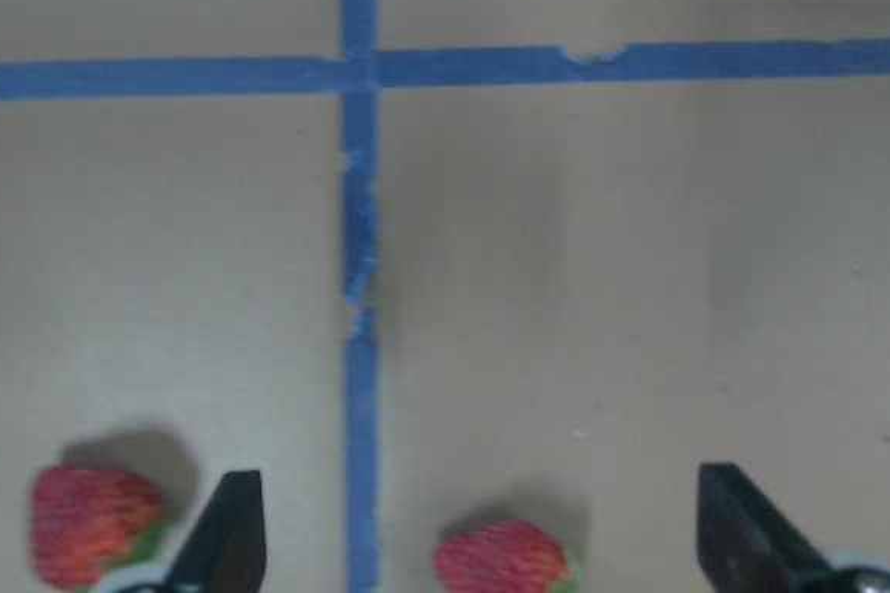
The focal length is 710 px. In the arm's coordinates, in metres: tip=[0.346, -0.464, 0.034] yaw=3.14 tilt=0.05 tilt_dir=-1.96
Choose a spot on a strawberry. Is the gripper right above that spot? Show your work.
Strawberry: pixel (92, 515)
Spot straight below the gripper: (464, 426)
Offset right in the picture ≈ -0.099 m
Offset up in the picture ≈ -0.016 m
Picture right, in the arm's axes = (cos(yaw), sin(yaw)) = (cos(3.14), sin(3.14)) = (-1.000, 0.002)
Picture up, in the arm's axes = (-sin(yaw), cos(yaw)) = (-0.002, -1.000)
Move = offset right × picture right + offset up × picture up = -0.099 × (-1.000, 0.002) + (-0.016) × (-0.002, -1.000) = (0.099, 0.016) m
Target = tip + move = (0.346, -0.464) + (0.099, 0.016) = (0.445, -0.448) m
Distance to move = √(0.099² + 0.016²) = 0.100 m
Lined up (within 0.02 m)? 0.100 ≥ 0.02, so no
